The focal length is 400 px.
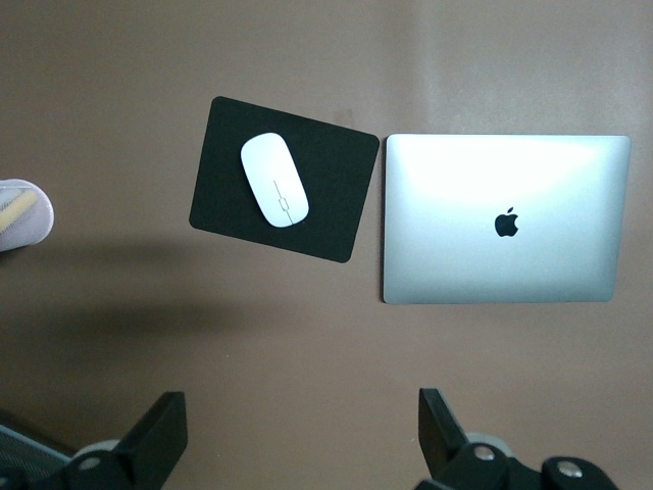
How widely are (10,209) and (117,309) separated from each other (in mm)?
163

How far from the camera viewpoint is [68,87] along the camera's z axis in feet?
1.510

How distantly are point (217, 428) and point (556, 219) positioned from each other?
522 mm

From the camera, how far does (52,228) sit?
1.598 feet

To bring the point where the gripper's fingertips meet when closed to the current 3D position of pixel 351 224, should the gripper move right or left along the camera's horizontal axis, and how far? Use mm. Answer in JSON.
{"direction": "right", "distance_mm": 37}

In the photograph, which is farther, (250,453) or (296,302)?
(250,453)

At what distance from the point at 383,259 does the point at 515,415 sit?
293 millimetres

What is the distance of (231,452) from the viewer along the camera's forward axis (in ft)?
1.788

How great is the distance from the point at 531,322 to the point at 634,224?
0.590 ft

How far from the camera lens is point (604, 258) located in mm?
501

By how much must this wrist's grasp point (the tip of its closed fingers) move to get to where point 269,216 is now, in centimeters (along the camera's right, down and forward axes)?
(-6.1, -10.1, 31.0)

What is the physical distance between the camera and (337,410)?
21.19 inches

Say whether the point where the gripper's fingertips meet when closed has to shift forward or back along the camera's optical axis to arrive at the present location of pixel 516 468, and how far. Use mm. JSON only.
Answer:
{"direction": "back", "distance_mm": 61}

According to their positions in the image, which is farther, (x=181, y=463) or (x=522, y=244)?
(x=181, y=463)

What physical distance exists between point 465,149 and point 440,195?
62 mm

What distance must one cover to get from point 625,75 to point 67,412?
2.735ft

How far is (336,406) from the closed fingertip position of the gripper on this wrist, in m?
0.403

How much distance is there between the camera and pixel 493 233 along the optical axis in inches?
19.37

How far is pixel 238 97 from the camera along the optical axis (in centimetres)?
46.7

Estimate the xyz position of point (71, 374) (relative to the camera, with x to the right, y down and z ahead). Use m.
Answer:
(-0.342, 0.166, 0.520)

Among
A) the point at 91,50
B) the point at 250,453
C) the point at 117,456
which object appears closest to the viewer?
the point at 117,456

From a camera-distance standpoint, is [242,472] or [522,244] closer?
[522,244]

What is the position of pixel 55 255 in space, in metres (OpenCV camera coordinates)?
(-0.345, 0.008, 0.493)

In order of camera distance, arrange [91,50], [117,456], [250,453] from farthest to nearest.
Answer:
[250,453]
[91,50]
[117,456]

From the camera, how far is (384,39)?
460mm

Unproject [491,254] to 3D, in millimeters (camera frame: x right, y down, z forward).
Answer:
(203, 7, 497)

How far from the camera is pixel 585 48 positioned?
1.533 ft
